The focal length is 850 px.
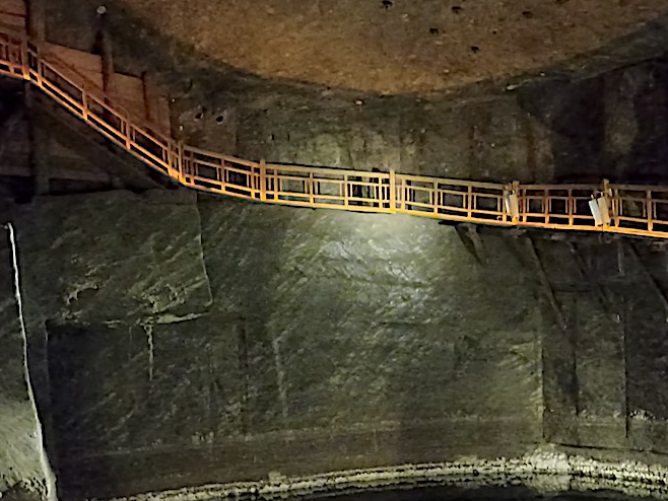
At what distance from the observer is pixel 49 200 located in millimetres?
11747

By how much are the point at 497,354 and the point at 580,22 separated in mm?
5715

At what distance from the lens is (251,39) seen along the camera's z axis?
1327 cm

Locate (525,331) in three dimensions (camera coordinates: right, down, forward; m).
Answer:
(3.37, 1.44, 15.19)

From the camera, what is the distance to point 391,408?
1450 cm

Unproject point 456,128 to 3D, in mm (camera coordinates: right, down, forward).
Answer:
(2162, -2168, 15302)

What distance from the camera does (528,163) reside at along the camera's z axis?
15.2 meters

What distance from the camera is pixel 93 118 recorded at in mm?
11046

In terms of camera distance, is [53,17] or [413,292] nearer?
[53,17]

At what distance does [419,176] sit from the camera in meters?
13.9

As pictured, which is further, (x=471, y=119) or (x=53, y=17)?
(x=471, y=119)

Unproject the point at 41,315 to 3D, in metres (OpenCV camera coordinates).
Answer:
(-4.22, 0.94, 12.04)

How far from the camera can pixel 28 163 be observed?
11139 millimetres

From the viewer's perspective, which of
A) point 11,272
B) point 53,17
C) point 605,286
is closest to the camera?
point 11,272

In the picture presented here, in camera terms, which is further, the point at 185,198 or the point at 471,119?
the point at 471,119

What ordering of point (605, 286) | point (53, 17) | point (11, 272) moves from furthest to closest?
point (605, 286)
point (53, 17)
point (11, 272)

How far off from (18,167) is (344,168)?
18.9ft

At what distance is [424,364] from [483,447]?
1.79m

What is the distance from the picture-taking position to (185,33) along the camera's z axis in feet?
43.3

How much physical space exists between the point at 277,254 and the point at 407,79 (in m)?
3.68

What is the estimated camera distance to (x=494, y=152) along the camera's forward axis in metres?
15.3

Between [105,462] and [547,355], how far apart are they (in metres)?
7.77

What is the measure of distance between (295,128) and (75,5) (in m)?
4.18
